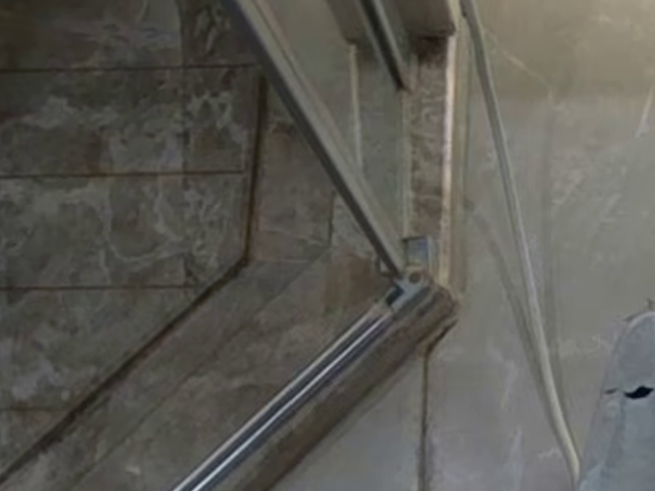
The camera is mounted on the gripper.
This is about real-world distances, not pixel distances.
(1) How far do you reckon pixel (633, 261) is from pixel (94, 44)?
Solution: 0.393 meters
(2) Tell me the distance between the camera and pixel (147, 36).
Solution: 0.783 meters
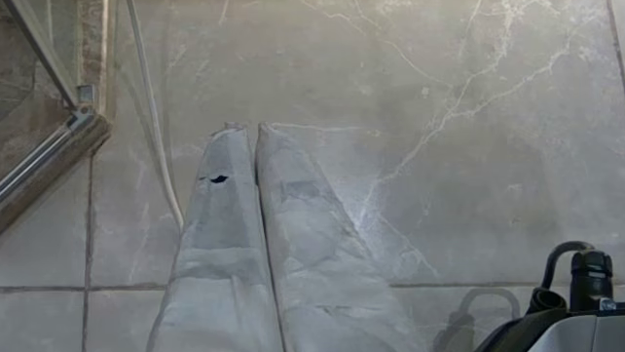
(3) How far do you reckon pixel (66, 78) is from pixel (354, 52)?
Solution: 0.318 meters
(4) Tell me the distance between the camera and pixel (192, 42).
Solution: 0.688 meters
